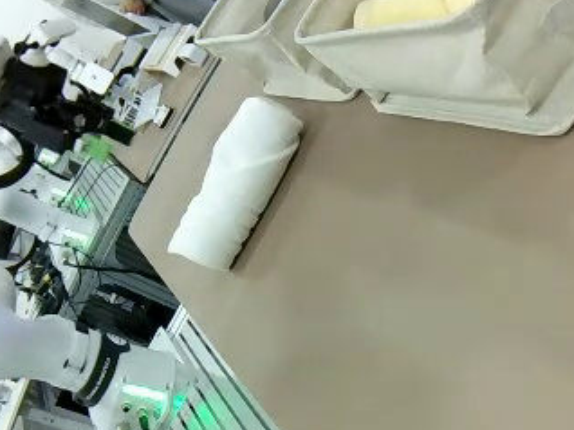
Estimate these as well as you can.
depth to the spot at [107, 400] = 104.9 centimeters
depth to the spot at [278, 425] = 56.4 centimeters
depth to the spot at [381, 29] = 47.1 centimeters
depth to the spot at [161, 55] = 271.0 centimeters
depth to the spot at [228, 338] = 71.5 centimeters
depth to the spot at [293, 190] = 74.9 centimeters
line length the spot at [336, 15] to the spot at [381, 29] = 18.8 centimeters
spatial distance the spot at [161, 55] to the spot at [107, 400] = 194.9 centimeters
